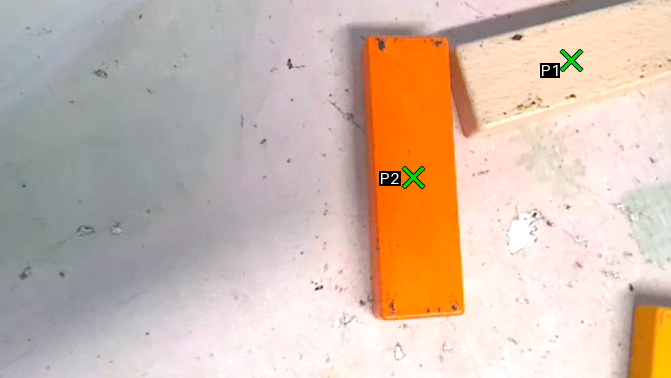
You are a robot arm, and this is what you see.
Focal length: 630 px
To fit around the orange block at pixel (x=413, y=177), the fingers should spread 2.9 centimetres.
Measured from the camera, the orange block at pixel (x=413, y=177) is 20.8 centimetres away.
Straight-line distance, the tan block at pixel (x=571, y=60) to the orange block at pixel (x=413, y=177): 7.0 centimetres.
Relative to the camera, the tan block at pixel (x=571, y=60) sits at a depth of 22.3 centimetres.
